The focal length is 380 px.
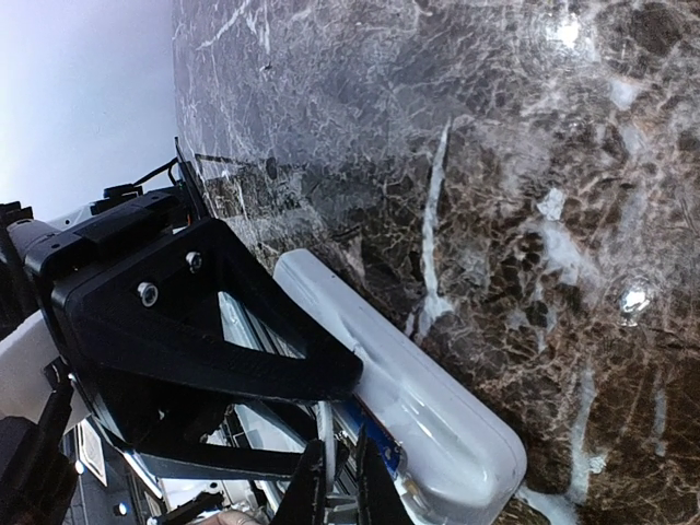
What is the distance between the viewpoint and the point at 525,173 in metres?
0.07

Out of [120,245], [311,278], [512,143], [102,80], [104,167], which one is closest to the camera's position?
[512,143]

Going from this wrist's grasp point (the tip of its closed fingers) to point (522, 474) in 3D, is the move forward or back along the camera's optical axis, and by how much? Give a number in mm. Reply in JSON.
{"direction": "back", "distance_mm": 20}

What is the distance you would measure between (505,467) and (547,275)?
0.04 metres

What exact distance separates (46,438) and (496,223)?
13.0cm

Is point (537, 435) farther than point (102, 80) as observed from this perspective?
No

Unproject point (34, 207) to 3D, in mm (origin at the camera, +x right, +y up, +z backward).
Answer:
(-583, 107, -545)

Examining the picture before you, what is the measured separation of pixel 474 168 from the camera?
0.249 feet

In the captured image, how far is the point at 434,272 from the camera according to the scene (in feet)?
0.32

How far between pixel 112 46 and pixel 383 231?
64.3 centimetres

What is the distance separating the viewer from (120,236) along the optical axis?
0.353 feet

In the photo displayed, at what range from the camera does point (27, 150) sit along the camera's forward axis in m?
0.49

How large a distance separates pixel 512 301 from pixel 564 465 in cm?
4.1

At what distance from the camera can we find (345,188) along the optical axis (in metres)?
0.13

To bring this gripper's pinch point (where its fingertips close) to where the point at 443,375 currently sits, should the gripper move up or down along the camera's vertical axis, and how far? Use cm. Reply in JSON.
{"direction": "up", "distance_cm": 2.2}

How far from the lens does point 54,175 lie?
54.0 cm

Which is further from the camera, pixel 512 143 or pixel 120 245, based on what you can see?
pixel 120 245

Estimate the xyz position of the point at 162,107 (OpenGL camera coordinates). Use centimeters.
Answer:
(-31.7, 27.8, -57.8)

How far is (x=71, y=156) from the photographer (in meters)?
0.54

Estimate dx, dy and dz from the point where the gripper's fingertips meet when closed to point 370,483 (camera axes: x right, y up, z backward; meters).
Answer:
(0.006, 0.005, 0.024)

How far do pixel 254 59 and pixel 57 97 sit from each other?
56.0 cm

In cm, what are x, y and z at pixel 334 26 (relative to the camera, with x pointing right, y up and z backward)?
(-0.2, 7.8, -10.7)

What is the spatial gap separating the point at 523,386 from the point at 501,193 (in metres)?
0.04

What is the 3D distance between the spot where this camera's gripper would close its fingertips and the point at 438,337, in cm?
4.2

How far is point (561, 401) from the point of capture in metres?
0.07

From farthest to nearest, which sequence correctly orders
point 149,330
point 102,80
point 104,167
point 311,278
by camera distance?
point 104,167, point 102,80, point 311,278, point 149,330

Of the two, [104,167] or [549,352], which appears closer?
[549,352]
